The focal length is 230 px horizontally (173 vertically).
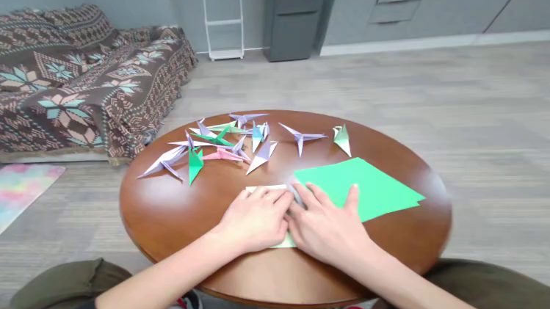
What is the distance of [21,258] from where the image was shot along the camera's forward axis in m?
0.722

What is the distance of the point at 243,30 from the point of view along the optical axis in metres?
3.405

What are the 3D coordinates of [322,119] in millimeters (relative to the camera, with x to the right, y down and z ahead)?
(119, -121, 685)

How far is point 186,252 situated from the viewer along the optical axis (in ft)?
0.823

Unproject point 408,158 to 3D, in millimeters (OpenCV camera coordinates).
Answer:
(256, 16, 537)

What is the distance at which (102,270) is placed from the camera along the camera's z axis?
0.286 meters

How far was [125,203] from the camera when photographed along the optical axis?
1.224ft

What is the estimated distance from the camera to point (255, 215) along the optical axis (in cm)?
31.3

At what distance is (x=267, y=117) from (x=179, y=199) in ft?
1.213

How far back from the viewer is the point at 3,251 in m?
0.741

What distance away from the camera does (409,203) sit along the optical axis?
0.425 m

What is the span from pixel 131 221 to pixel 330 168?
1.289ft

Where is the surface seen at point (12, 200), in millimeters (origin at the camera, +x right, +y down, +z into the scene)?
(-1415, 322, 947)

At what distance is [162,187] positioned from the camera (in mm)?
411
